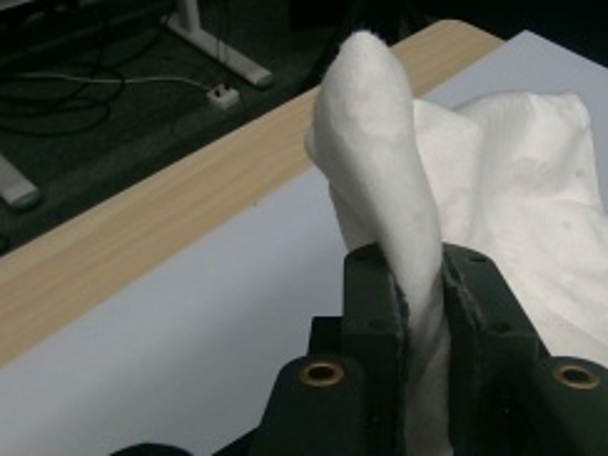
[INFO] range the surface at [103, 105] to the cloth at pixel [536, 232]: 1.618 metres
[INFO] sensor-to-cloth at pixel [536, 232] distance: 0.140 metres
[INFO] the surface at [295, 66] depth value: 1.744 metres
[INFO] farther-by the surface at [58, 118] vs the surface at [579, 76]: 1.029 metres
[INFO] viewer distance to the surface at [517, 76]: 0.529 metres
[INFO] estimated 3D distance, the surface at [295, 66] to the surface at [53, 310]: 1.489 metres
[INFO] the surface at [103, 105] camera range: 1.597 metres
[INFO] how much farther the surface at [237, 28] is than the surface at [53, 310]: 1.512 metres
